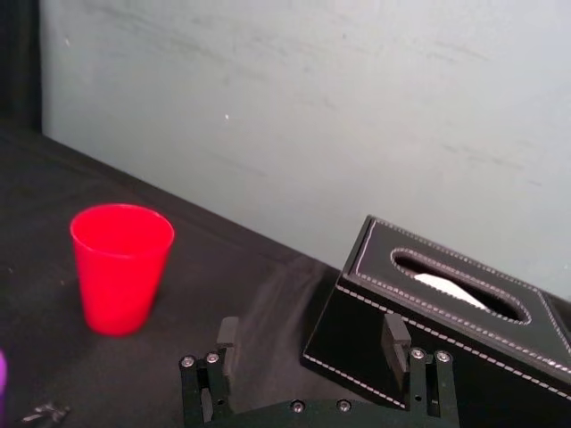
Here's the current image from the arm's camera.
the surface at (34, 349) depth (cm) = 23.2
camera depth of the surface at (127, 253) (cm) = 28.1
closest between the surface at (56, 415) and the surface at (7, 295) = surface at (56, 415)
